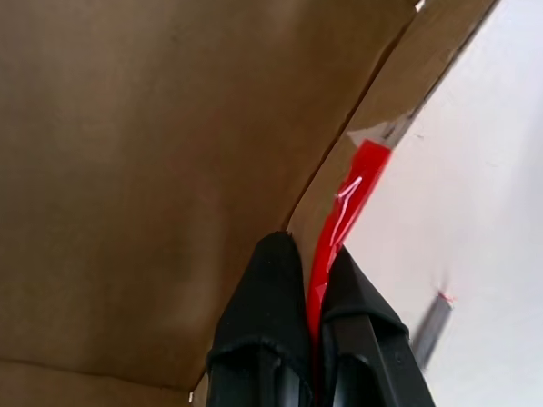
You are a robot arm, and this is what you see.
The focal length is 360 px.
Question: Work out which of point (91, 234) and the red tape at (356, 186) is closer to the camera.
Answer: red tape at (356, 186)

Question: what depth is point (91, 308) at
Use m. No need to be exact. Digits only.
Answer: 0.13

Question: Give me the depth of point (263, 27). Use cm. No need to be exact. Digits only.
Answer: 12

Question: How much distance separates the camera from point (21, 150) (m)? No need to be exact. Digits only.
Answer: 0.12

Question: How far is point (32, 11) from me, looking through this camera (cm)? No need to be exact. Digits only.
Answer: 11

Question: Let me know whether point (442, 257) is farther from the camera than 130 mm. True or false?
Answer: true

